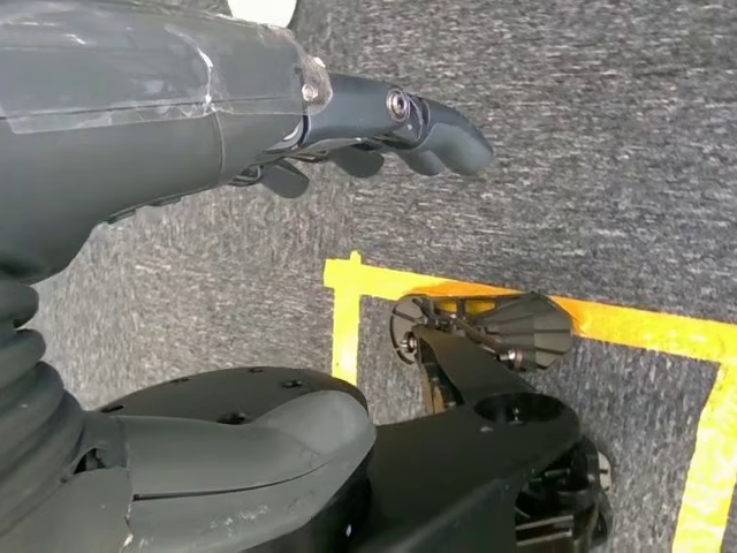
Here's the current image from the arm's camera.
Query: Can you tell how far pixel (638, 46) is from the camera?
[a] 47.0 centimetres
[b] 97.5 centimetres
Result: [a] 47.0 centimetres
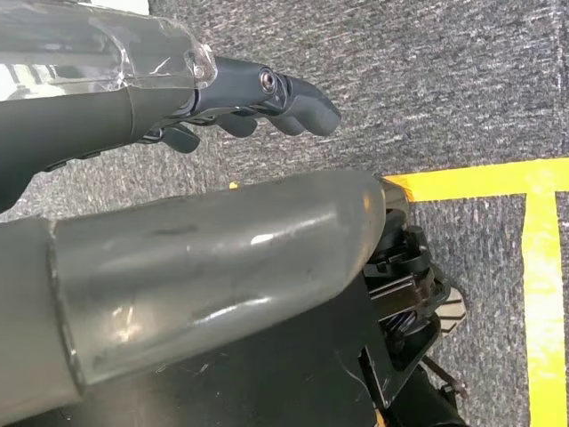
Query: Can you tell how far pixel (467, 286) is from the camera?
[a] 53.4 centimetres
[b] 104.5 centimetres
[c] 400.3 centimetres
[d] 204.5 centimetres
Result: [a] 53.4 centimetres
